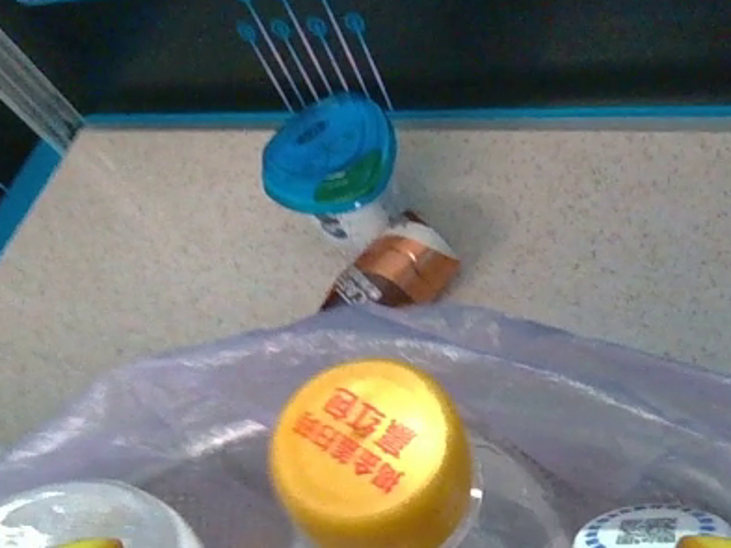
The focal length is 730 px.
* **the blue-capped bottle near [330, 160] camera range:** 498 mm
* **Euclidean the yellow-capped bottle near [369, 456]–the spot at [17, 112]:** 845 mm
* **the yellow-capped bottle near [369, 456] depth from viewpoint:** 104 mm
* **distance from camera to the spot at [17, 112]:** 826 mm
